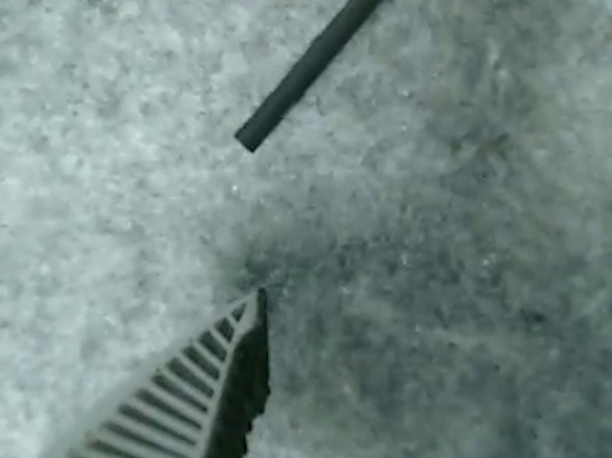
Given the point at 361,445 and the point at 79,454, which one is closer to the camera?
the point at 79,454

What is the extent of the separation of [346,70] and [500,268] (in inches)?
1.86

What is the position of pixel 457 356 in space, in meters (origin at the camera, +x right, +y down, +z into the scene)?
(0.028, 0.024, 0.129)

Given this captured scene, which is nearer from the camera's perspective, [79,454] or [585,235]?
[79,454]

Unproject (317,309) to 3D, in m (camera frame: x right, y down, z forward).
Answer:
(0.002, 0.015, 0.128)

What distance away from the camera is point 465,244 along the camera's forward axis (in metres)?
0.128

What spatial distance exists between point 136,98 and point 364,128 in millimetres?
42

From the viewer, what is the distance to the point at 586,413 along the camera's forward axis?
130mm

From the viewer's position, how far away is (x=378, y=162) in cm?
12.7

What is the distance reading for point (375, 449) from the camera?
0.129 meters

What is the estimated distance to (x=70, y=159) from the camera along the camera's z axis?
0.413 ft

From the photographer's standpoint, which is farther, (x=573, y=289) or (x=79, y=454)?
(x=573, y=289)

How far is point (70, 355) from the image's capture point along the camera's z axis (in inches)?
4.98

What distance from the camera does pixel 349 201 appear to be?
5.00 inches

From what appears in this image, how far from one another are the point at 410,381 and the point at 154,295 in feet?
0.163

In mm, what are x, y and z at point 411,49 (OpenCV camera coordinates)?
(20, -34, 127)

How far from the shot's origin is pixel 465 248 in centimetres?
12.8

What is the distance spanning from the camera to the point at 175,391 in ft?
0.326

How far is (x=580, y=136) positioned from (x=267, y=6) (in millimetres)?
64

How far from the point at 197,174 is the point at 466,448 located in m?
0.071
